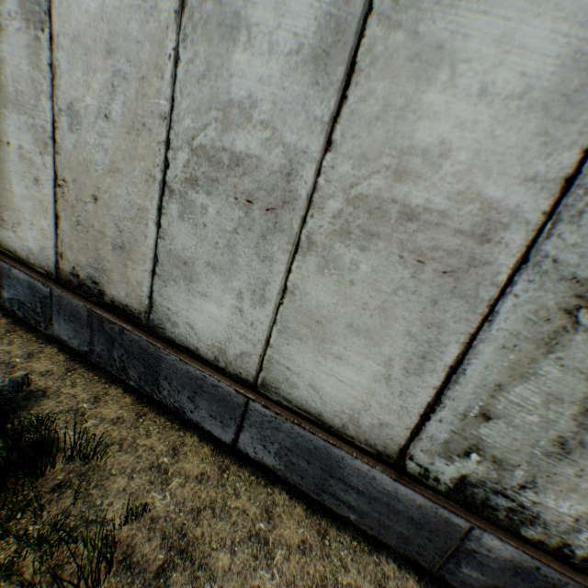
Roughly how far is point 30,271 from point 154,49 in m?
2.66

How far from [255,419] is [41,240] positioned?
282cm

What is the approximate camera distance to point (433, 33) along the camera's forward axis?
1.46 m

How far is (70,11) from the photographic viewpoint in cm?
218

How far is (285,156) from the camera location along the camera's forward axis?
74.1 inches

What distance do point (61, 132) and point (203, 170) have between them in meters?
1.49

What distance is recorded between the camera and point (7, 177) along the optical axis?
9.66 feet

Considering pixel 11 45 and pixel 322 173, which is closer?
pixel 322 173

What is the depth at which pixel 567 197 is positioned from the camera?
1436 mm

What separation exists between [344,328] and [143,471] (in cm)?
210

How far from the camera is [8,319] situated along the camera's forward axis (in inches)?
142

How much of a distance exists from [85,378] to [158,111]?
2.75 metres

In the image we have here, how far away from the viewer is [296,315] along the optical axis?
216 cm

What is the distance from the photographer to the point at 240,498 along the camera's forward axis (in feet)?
8.24

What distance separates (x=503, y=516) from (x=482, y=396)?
0.91 m

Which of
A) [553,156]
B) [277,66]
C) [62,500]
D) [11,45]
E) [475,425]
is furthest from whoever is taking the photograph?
[11,45]

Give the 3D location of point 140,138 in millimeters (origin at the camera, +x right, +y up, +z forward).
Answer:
(-1177, 1191, 2248)

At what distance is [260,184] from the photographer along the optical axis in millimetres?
1992

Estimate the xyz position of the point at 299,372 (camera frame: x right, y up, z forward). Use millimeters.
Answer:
(39, -609, 2279)

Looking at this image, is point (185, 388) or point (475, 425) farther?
point (185, 388)

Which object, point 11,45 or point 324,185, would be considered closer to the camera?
point 324,185

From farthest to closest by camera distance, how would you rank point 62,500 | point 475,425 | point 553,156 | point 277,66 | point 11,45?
point 11,45
point 62,500
point 475,425
point 277,66
point 553,156

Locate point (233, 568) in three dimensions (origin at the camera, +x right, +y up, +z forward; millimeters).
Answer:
(-426, -1940, 2080)
